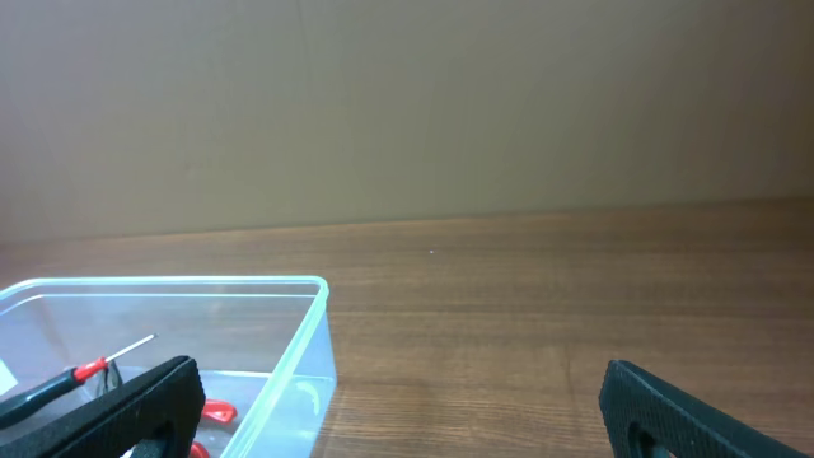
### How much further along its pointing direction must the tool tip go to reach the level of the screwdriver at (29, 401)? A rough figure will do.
Something like 18 cm.

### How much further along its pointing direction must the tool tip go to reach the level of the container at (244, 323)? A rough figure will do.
Something like 21 cm.

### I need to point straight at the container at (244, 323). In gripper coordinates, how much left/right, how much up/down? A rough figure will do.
Go 14 cm left and 15 cm down.

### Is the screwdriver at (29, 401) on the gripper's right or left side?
The answer is left.

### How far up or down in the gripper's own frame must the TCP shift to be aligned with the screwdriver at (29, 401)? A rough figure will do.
Go 20 cm down.

